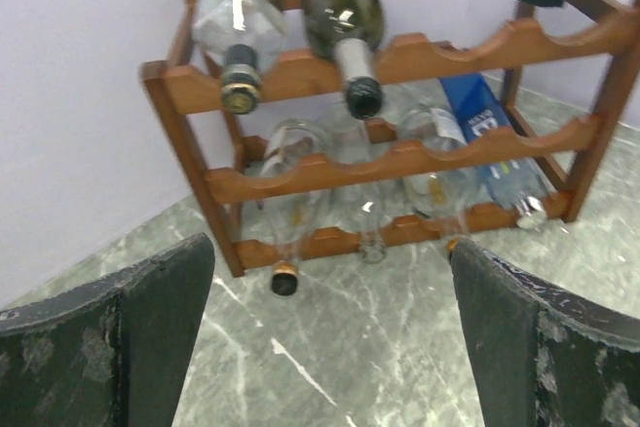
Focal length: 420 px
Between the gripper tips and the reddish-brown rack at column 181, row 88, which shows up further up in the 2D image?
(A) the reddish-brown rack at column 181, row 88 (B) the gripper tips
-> A
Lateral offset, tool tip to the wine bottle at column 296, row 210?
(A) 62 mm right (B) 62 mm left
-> B
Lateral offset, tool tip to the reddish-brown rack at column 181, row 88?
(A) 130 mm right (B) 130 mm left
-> B
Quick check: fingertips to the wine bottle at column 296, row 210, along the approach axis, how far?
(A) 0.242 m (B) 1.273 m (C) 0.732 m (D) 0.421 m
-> A
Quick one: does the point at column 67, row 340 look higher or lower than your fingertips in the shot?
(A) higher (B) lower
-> B
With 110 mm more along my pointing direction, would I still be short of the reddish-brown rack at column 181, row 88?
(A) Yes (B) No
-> A
